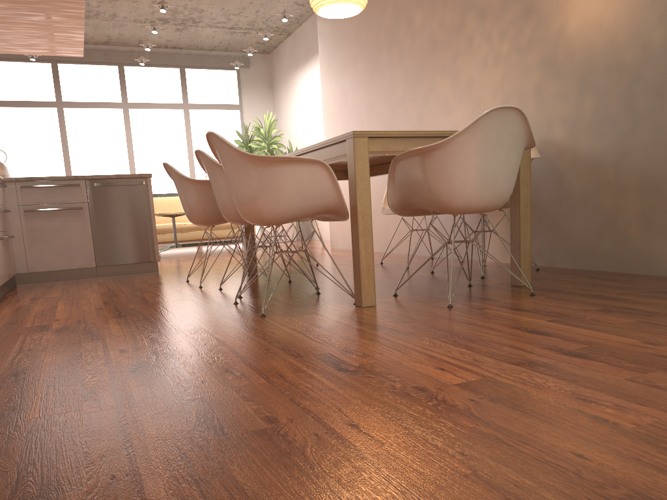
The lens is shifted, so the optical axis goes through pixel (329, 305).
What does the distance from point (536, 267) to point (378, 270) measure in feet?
3.66

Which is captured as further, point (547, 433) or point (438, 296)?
point (438, 296)

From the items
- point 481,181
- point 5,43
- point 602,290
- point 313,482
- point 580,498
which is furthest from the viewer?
point 5,43

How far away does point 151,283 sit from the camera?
4374mm

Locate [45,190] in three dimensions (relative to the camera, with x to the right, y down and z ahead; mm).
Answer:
(-2435, -990, 4929)

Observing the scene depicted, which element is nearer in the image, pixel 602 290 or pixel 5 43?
pixel 602 290

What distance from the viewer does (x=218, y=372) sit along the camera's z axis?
1742 mm

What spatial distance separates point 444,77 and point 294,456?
171 inches

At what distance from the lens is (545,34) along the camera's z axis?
146 inches

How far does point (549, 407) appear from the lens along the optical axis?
1282mm

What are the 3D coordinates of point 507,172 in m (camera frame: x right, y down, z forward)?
(0.81, -0.61, 2.62)

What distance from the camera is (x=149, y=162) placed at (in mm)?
10046

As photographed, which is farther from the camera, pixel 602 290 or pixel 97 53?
pixel 97 53

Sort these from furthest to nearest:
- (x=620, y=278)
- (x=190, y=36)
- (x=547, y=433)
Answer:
(x=190, y=36) → (x=620, y=278) → (x=547, y=433)

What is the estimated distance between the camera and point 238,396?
1.49 metres

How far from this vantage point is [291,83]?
32.2 feet

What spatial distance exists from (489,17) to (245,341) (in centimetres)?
334

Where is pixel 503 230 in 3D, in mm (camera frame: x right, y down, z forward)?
(1304, -565, 4294)

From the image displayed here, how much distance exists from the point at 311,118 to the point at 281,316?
23.8 feet

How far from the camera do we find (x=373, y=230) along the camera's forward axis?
20.3 ft

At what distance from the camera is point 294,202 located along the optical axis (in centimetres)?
266

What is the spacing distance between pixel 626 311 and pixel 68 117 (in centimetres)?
956

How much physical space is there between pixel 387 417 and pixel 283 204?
5.20 feet
